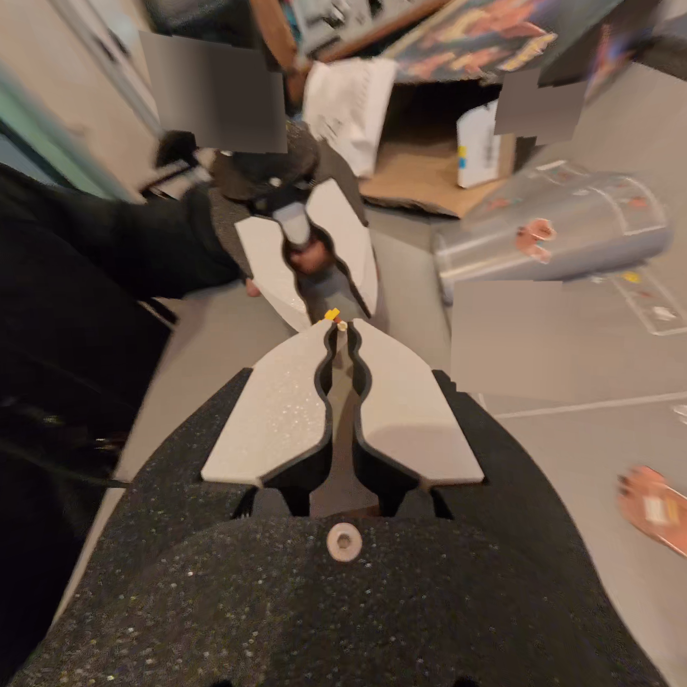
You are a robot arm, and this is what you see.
Query: point <94, 25> vs point <287, 360>, which is further away
[1] point <94, 25> [2] point <287, 360>
Result: [1] point <94, 25>
Query: Tell me how far it is between point <317, 639> and point <369, 486>.
[1] 0.081 meters [2] 0.037 meters
Result: [2] 0.037 meters
Query: How far does point <318, 231> sit from point <287, 360>?
[1] 0.119 meters [2] 0.556 meters [3] 0.257 meters [4] 0.055 meters
Result: [1] 0.119 meters
Query: distance from camera to point <623, 221>?
[1] 0.119 meters [2] 0.171 meters [3] 0.245 meters
Result: [2] 0.171 meters
